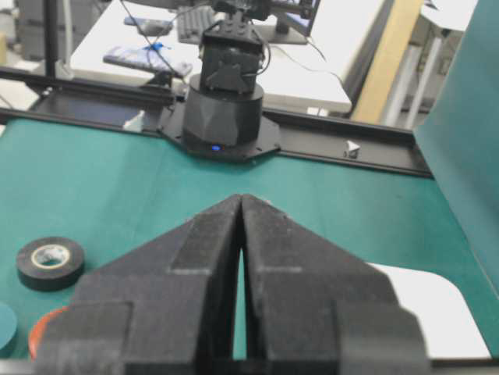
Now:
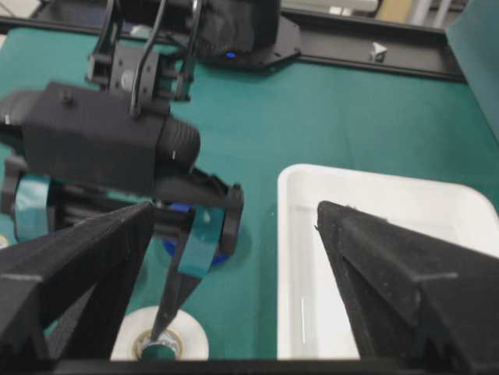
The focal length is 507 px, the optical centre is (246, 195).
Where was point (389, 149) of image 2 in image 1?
[363, 238]
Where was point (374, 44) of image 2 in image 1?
[348, 142]
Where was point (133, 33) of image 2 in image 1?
[126, 127]
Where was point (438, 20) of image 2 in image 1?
[409, 121]
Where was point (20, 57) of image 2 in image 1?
[18, 145]
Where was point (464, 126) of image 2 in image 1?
[432, 218]
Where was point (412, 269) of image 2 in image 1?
on the gripper
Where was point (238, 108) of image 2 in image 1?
[222, 197]
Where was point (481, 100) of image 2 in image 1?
[447, 194]
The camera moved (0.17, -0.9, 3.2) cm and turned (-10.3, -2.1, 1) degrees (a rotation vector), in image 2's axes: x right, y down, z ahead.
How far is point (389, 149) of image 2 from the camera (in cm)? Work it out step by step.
Match in image 1: (363, 238)
Lens distortion: small
Without the rotation = (363, 238) rotated by (10.3, 2.1, -1) degrees = (383, 144)
Disparity in x = 383 - 389 = -6 px, too small to triangulate
Estimated depth ~ 62.2 cm
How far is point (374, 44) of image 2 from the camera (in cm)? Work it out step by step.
Match in image 1: (348, 142)
Lens distortion: small
Without the rotation = (348, 142) rotated by (10.3, 2.1, -1) degrees = (370, 44)
Disparity in x = 370 - 374 = -4 px, too small to triangulate
Estimated depth ~ 80.1 cm
